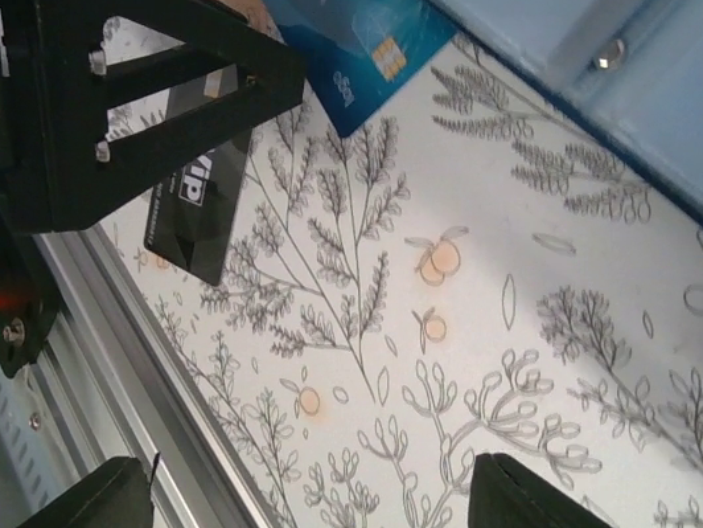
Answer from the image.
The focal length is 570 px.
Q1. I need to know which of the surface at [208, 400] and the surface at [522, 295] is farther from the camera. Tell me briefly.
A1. The surface at [208, 400] is further.

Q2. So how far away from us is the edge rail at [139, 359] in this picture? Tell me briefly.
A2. I'd say 25.0 centimeters.

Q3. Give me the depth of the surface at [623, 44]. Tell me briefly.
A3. The depth is 12.8 centimeters.

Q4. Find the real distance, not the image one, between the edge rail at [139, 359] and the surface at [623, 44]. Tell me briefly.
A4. Just about 21.7 centimeters.

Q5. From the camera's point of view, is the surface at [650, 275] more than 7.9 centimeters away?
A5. Yes.

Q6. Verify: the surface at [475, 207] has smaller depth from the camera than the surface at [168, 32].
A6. No.

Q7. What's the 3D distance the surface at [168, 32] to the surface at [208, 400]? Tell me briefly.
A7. Close to 14.2 centimeters.

